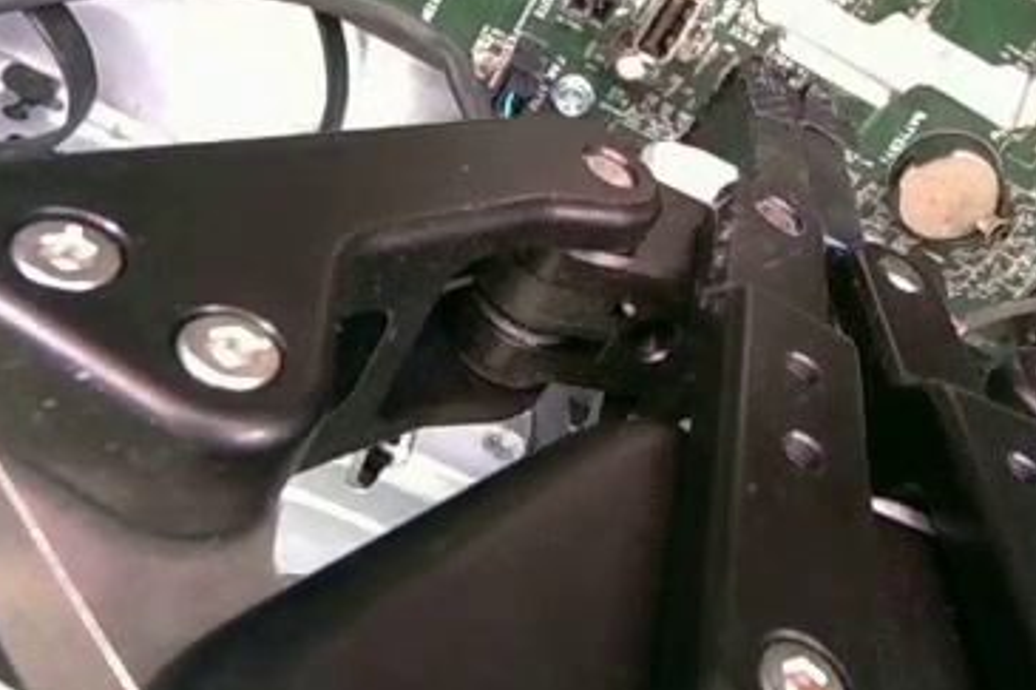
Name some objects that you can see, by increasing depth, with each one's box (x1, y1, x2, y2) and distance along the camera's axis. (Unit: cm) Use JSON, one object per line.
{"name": "black cable", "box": [312, 11, 352, 133], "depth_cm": 21.3}
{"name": "black plastic connector", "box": [494, 37, 551, 119], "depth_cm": 21.3}

